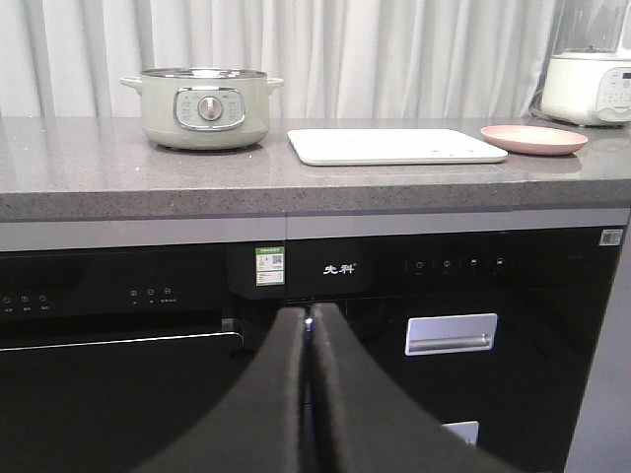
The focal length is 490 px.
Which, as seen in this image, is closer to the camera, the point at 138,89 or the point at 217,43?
the point at 138,89

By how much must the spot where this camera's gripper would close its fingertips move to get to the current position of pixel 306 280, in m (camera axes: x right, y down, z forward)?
(0.003, 0.066, 0.614)

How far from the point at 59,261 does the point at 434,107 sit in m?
1.069

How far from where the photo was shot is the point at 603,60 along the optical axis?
1167 millimetres

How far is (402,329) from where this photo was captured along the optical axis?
0.790 metres

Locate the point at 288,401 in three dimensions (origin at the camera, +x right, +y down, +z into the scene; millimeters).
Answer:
(-2, 28, 74)

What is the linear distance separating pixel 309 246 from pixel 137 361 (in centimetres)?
30.4

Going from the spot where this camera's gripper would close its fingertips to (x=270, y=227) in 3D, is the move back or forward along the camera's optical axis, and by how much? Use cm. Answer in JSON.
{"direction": "forward", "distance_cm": 57.1}

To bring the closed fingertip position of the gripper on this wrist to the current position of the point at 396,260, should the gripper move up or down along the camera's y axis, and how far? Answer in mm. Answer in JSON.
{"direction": "down", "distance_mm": 38}

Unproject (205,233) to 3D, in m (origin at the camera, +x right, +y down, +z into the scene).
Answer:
(-0.137, 0.023, 0.678)

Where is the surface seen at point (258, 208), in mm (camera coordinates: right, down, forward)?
(-62, -11, 669)

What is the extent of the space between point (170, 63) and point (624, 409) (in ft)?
4.089

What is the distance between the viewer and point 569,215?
2.628 feet

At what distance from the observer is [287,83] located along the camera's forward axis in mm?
1270

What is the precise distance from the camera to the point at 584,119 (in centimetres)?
122.4

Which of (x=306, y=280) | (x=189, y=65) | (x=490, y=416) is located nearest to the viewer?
(x=306, y=280)

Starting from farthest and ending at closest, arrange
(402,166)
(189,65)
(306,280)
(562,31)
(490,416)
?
(562,31)
(189,65)
(490,416)
(402,166)
(306,280)

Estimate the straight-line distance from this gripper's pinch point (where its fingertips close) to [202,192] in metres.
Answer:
0.547

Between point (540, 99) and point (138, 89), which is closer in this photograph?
point (138, 89)

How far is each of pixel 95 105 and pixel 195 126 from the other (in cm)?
52.1

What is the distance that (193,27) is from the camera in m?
1.214

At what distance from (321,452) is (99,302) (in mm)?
684

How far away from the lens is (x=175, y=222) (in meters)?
0.665

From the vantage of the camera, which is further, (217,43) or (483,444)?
(217,43)

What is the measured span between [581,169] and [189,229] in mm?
651

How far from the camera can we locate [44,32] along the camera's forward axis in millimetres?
1174

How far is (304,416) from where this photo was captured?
0.270 ft
